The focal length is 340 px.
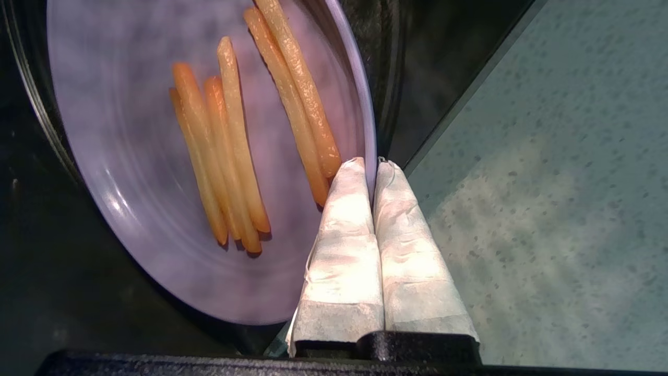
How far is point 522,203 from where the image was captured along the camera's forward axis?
181 mm

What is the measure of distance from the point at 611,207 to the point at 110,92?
10.84 inches

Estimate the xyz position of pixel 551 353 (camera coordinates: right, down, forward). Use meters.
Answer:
(0.126, 0.096, 0.194)

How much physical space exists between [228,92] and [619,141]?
18.7 cm

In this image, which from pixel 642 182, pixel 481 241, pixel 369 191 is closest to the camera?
pixel 369 191

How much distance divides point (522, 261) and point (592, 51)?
0.362ft

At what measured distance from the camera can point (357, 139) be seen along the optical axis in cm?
13.7

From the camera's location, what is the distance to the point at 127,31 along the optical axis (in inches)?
7.10

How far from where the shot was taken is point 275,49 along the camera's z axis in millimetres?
148

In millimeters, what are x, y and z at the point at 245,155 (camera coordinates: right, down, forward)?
(-46, -17, 171)

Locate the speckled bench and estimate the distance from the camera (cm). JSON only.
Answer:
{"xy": [548, 183], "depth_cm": 17.3}

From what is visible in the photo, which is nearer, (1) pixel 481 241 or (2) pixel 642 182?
(2) pixel 642 182

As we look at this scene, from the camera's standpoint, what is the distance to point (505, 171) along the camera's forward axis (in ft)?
0.594

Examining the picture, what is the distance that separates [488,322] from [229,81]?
0.204m

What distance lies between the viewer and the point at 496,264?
0.196m

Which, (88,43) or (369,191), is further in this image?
(88,43)

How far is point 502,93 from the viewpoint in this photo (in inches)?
6.76

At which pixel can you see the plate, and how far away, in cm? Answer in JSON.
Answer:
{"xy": [156, 172], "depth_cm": 20.5}

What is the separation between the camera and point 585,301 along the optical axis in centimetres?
17.9
